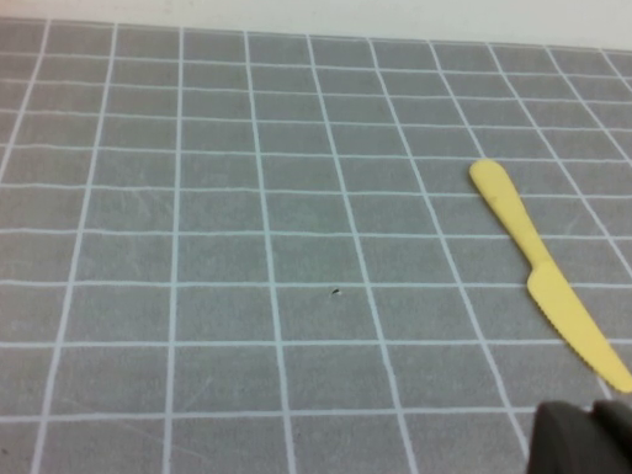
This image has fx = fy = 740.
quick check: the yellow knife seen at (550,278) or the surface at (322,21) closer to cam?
the yellow knife seen at (550,278)
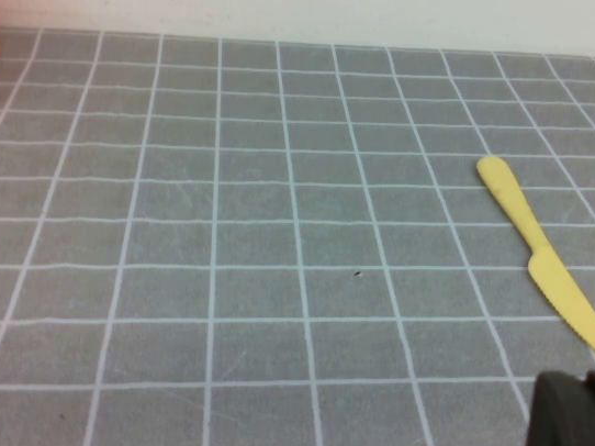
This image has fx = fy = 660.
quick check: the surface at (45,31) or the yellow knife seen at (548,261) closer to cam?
the yellow knife seen at (548,261)
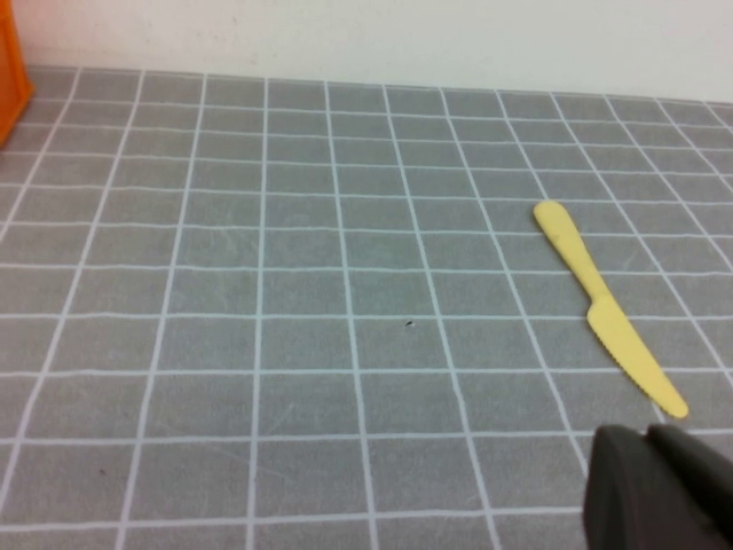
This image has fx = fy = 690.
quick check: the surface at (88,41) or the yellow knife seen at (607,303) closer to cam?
the yellow knife seen at (607,303)
